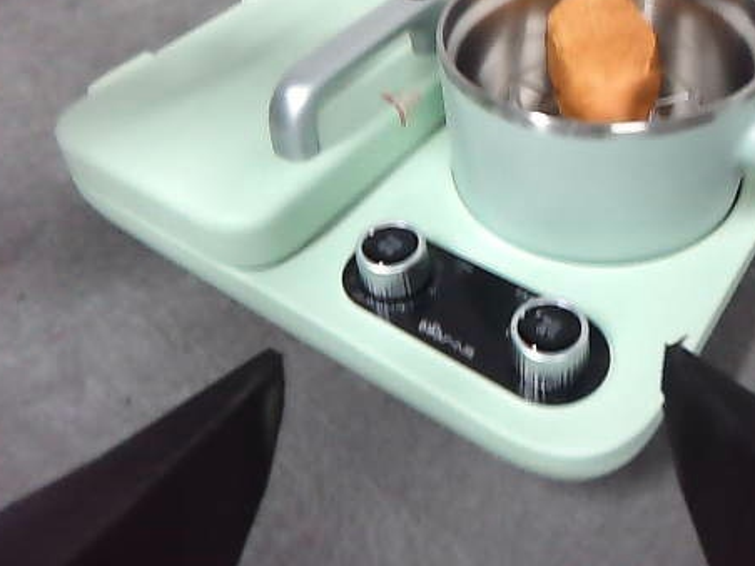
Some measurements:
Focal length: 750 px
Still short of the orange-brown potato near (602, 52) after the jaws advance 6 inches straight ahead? Yes.
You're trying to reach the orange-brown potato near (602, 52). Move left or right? right
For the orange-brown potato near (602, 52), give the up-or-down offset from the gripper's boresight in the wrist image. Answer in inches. 0.2 up
